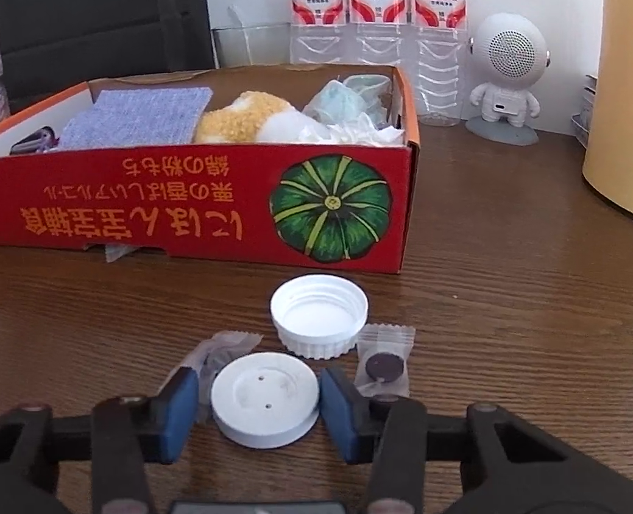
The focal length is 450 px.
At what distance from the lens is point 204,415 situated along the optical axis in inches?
5.74

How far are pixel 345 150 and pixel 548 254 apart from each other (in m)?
0.149

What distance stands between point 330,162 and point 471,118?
325 millimetres

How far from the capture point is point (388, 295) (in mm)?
225

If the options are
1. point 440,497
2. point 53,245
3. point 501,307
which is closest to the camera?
point 440,497

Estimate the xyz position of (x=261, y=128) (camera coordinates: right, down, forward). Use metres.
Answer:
(-0.037, -0.090, 0.306)

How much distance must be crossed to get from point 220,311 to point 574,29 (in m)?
0.491

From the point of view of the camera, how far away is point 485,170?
0.363 metres

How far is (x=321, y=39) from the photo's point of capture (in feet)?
1.422

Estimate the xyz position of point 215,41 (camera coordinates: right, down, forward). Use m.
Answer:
(-0.109, -0.248, 0.466)

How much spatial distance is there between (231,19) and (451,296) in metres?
0.435

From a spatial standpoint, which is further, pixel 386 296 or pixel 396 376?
pixel 386 296

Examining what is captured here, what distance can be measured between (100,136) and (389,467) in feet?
0.925

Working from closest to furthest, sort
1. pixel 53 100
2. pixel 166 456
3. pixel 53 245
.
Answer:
pixel 166 456 < pixel 53 245 < pixel 53 100

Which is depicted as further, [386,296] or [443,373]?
[386,296]

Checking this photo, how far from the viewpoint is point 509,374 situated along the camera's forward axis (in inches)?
7.04

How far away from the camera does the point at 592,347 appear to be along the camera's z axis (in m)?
0.188

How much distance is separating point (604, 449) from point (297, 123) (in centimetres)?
26.4

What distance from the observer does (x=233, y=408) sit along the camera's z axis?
0.468ft

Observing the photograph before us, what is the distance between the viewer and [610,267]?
24.3cm

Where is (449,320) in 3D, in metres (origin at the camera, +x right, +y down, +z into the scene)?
(0.064, 0.029, 0.209)

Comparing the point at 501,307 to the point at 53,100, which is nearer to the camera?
the point at 501,307

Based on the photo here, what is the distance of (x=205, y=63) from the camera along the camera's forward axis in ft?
1.619
